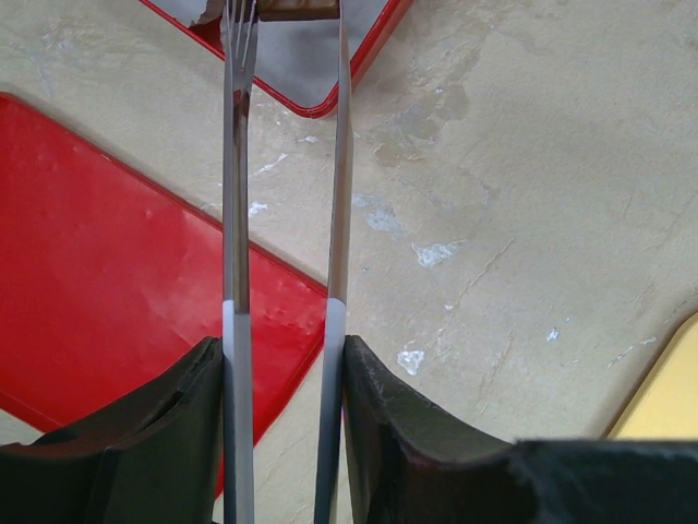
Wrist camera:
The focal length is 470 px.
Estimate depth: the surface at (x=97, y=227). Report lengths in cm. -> Somewhere near 27.7cm.
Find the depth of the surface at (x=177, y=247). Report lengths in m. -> Maybe 0.279m.
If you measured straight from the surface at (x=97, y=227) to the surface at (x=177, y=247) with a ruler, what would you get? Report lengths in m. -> Straight line: 0.052m.
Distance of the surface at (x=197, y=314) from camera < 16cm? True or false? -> False
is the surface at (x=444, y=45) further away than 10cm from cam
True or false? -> True
